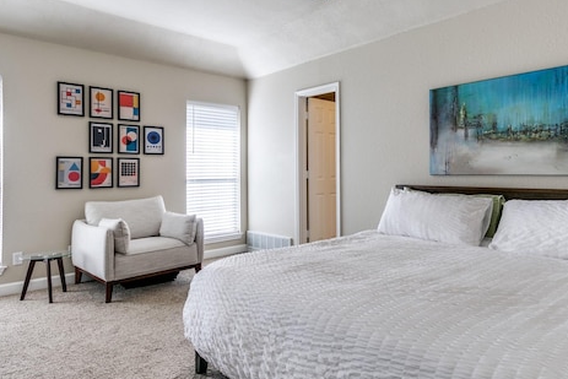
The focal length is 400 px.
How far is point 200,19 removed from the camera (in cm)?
431

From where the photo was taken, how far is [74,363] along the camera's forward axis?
8.77 feet

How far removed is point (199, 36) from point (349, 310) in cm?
424

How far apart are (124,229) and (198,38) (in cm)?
246

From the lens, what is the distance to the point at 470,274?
2.01 meters

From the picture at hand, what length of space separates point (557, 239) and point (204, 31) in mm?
4111

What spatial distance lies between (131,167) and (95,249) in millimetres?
1234

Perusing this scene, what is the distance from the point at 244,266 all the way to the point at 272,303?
0.53 meters

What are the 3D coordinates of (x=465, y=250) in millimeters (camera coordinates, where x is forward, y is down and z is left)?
(2589, 404, -1202)

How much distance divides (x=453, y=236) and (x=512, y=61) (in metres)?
1.48

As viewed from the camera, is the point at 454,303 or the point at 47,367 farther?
the point at 47,367

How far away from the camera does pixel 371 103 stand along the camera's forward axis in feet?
13.4

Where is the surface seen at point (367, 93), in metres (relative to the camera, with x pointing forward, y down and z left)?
(4.12, -1.00, -0.88)

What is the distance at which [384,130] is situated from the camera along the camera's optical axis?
3.99m

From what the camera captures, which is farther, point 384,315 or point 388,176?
point 388,176

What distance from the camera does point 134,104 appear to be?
4839 mm

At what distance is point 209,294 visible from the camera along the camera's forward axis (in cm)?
219

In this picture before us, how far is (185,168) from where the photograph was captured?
17.4 ft

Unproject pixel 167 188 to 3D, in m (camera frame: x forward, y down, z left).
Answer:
(5.15, -0.03, 1.42)

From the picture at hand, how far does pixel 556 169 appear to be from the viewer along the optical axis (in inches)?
109

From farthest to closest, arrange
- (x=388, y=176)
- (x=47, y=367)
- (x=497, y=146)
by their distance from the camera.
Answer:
(x=388, y=176) → (x=497, y=146) → (x=47, y=367)

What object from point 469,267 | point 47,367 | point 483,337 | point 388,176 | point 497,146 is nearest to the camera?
point 483,337
